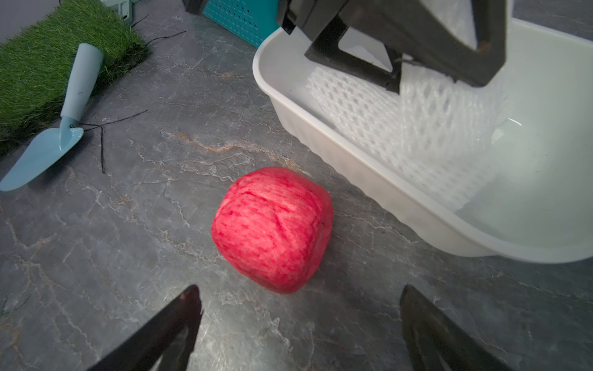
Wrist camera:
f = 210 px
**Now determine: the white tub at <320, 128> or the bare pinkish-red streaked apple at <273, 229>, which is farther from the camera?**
the white tub

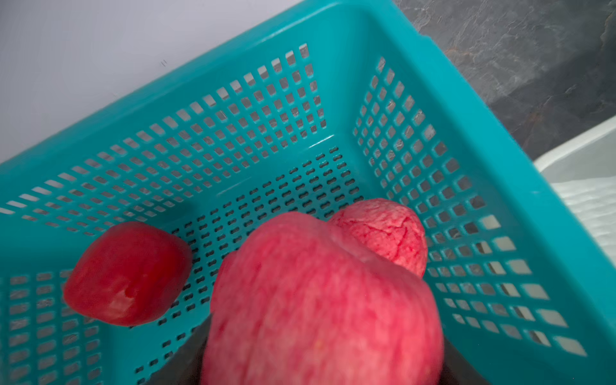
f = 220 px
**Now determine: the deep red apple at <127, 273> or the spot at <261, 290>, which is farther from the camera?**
the deep red apple at <127, 273>

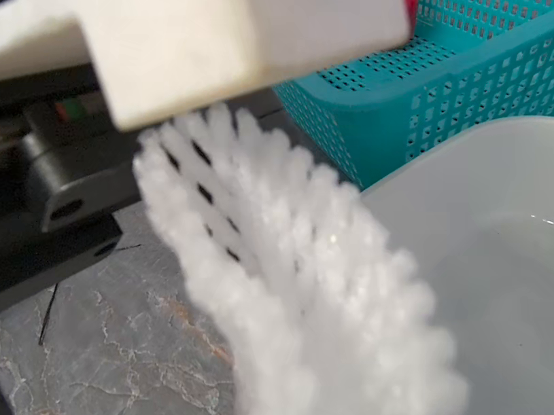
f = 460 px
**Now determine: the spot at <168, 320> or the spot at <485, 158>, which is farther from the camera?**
the spot at <168, 320>

